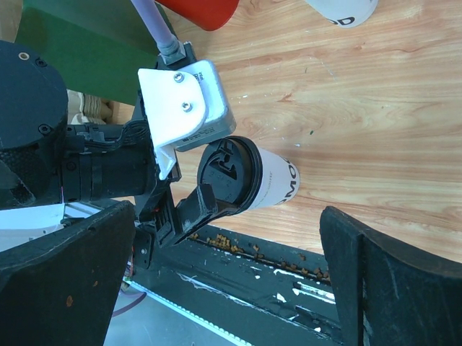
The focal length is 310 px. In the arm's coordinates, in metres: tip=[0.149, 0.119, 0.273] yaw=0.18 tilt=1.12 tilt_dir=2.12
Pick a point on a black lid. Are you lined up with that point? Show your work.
Black lid: pixel (229, 169)
Spot straight below the gripper: (373, 207)
Error right in the picture ≈ -0.113 m
Error up in the picture ≈ 0.043 m
Picture right, in the arm's axes = (cos(yaw), sin(yaw)) = (cos(0.18), sin(0.18)) = (0.984, 0.179)
Picture up, in the arm's axes = (-sin(yaw), cos(yaw)) = (-0.179, 0.984)
Move = error right * picture right + error up * picture up = -0.113 * (0.984, 0.179) + 0.043 * (-0.179, 0.984) = (-0.119, 0.022) m
Target = tip + move = (0.149, 0.119) + (-0.119, 0.022) = (0.030, 0.141) m
Distance to move = sqrt((-0.119)^2 + 0.022^2) = 0.121 m
Lined up (within 0.02 m)? 0.121 >= 0.02, so no
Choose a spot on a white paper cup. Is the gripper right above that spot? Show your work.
White paper cup: pixel (346, 14)
Spot straight below the gripper: (373, 207)
Error right in the picture ≈ -0.006 m
Error up in the picture ≈ 0.222 m
Picture right, in the arm's axes = (cos(yaw), sin(yaw)) = (cos(0.18), sin(0.18)) = (0.984, 0.179)
Picture up, in the arm's axes = (-sin(yaw), cos(yaw)) = (-0.179, 0.984)
Move = error right * picture right + error up * picture up = -0.006 * (0.984, 0.179) + 0.222 * (-0.179, 0.984) = (-0.046, 0.217) m
Target = tip + move = (0.149, 0.119) + (-0.046, 0.217) = (0.103, 0.336) m
Distance to move = sqrt((-0.046)^2 + 0.217^2) = 0.222 m
Lined up (within 0.02 m)? 0.222 >= 0.02, so no
